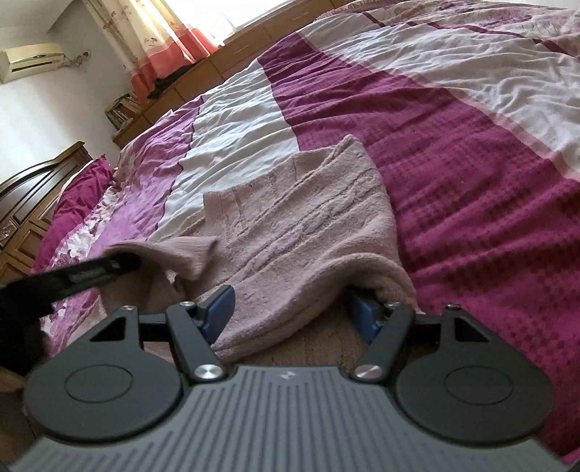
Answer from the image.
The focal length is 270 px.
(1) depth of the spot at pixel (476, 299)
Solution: 10.7 cm.
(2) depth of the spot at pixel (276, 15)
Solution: 178.9 cm.
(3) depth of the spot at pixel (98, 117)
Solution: 204.6 cm.
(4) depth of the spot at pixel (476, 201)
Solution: 14.1 cm.
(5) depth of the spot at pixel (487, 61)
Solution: 21.3 cm.
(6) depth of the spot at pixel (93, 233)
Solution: 86.8 cm.
